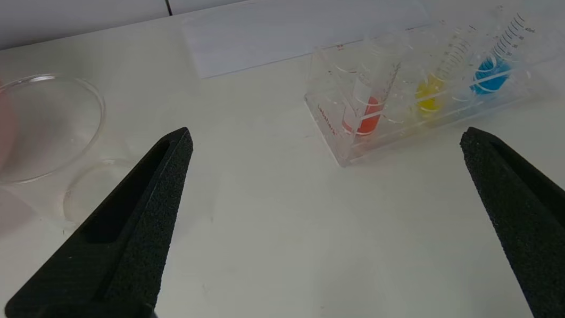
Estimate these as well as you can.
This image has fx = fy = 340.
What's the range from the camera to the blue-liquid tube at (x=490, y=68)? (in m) 0.303
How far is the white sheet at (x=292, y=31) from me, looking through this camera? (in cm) 40.5
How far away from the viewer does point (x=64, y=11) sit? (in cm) 37.3
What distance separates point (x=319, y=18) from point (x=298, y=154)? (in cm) 19.6
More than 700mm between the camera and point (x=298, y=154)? no
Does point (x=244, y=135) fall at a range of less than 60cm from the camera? yes
